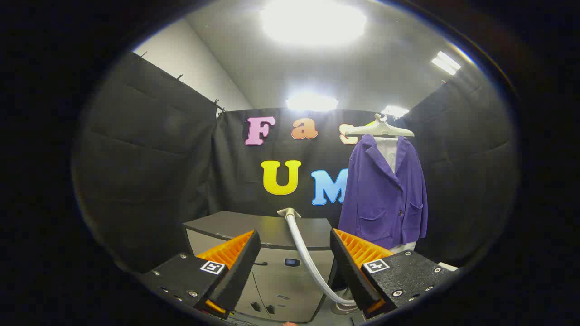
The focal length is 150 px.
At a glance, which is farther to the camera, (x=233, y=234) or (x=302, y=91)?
(x=302, y=91)

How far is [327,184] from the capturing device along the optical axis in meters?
1.134

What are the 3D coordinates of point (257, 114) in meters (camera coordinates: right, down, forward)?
(-0.338, -0.582, 1.268)

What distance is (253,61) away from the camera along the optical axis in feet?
5.091

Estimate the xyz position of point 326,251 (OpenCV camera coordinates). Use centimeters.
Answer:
(9.2, 27.4, 35.8)

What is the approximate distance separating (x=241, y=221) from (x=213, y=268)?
551 mm

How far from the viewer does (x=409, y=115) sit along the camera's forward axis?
1.041 metres

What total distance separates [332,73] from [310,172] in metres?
2.172

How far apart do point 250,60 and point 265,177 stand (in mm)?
1954

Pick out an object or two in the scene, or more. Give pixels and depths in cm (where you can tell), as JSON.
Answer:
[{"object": "pale hanger", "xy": [380, 130]}, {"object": "white garment", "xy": [389, 151], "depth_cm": 56.7}, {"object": "purple jacket", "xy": [385, 190], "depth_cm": 52.3}, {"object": "dark cabinet", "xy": [271, 228], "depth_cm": 50.3}, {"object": "pale steamer hose", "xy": [308, 258], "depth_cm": 31.2}]

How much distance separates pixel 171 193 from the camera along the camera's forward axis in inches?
26.49

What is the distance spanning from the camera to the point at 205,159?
3.385 ft

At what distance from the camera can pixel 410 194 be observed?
18.98 inches

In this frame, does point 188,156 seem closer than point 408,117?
Yes

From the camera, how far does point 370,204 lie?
20.64 inches

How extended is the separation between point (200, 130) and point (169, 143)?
357 millimetres

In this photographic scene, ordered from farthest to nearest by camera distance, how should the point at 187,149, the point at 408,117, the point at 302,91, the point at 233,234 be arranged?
the point at 302,91
the point at 408,117
the point at 187,149
the point at 233,234

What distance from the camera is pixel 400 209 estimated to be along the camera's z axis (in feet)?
1.557
